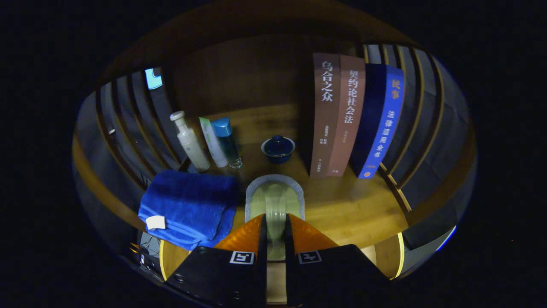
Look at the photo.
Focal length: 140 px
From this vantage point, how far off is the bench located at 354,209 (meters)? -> 0.213
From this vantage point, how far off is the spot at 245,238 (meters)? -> 0.086
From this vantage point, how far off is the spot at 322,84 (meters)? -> 0.156
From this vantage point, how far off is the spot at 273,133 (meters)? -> 0.398
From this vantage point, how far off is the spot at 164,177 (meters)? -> 0.211
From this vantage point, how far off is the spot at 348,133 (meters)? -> 0.206
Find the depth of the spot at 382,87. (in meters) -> 0.135
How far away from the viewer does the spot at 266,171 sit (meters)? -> 0.318
